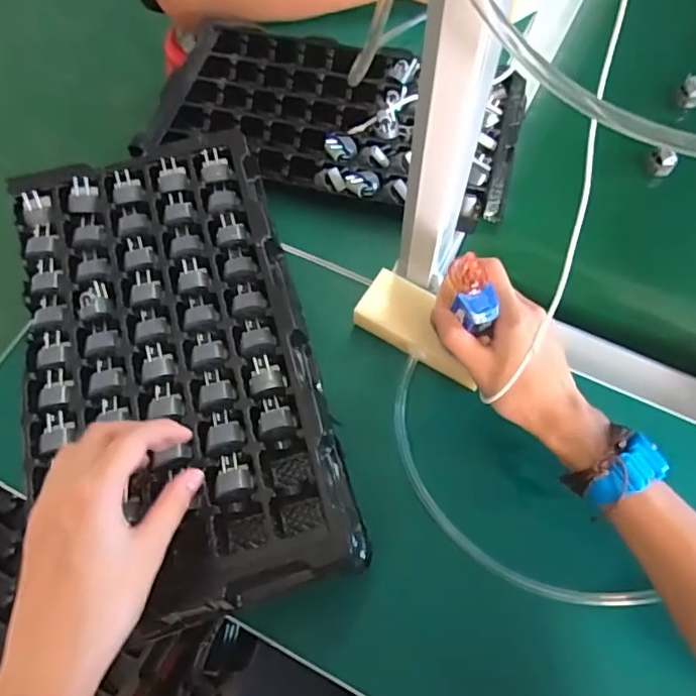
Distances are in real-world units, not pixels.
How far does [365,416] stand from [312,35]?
1.422 ft

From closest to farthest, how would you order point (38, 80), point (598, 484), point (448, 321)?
1. point (598, 484)
2. point (448, 321)
3. point (38, 80)

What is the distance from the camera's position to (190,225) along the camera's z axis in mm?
462

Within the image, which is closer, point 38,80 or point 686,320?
point 686,320

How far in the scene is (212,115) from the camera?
574 mm

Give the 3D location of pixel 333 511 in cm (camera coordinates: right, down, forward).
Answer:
(-0.9, 10.2, 35.2)

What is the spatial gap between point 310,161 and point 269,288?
18.3 centimetres

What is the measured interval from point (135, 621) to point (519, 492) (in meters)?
0.283

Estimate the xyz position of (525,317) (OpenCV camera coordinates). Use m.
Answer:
(0.126, -0.022, 0.401)

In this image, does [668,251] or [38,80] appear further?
[38,80]

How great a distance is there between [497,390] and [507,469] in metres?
0.082

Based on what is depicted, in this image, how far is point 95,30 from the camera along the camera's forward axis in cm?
175.3

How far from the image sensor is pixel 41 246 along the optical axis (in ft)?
1.483

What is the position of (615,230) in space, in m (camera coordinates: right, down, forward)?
(0.300, -0.132, 0.631)

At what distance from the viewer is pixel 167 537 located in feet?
1.014

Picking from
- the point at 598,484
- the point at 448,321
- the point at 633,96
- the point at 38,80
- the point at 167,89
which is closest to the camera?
the point at 598,484

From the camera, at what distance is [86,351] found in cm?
41.4

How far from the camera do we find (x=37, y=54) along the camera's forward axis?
1744 mm

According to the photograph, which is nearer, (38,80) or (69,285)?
(69,285)

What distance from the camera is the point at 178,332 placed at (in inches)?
16.34

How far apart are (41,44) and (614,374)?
1.964 meters

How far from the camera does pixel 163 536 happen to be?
1.005 ft

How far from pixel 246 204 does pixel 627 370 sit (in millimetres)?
365
